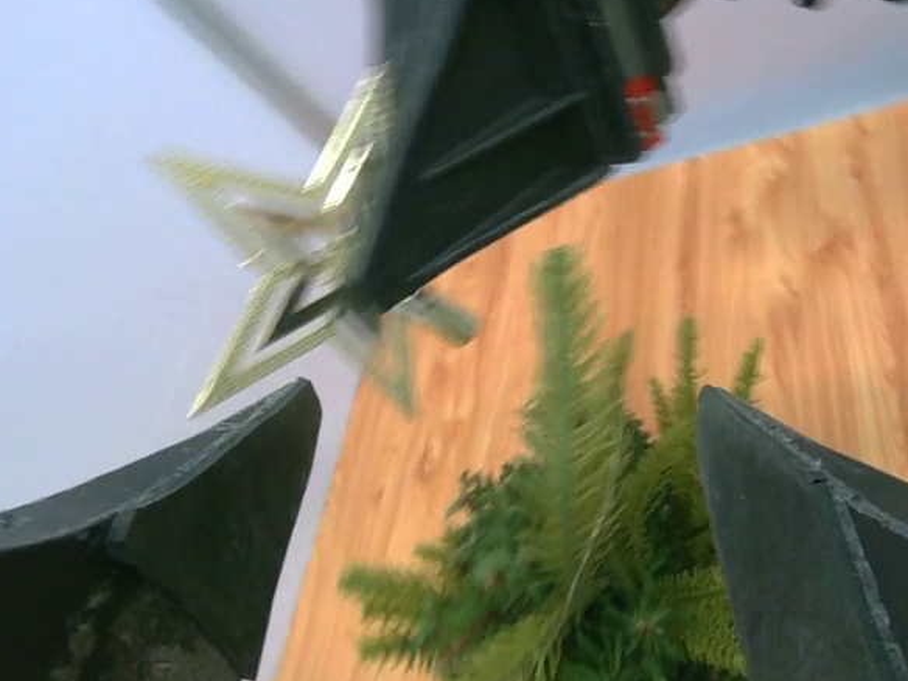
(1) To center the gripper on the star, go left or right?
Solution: The answer is left.
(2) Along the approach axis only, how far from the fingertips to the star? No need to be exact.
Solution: About 36 mm.
